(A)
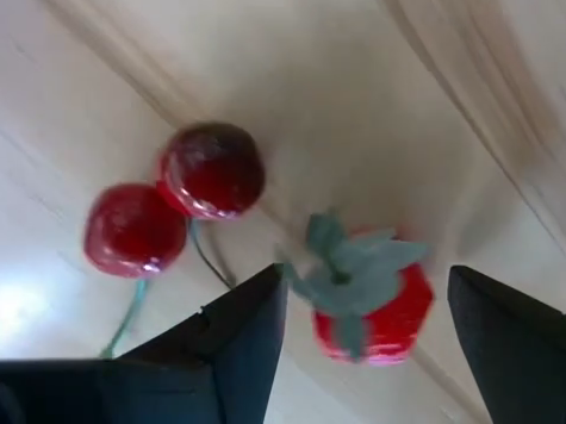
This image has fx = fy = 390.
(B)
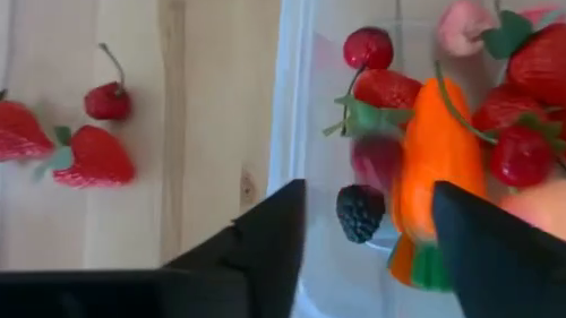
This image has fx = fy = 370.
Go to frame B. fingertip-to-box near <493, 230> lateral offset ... right 2.1 centimeters
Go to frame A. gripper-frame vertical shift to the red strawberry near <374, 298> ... down 0.2 centimeters
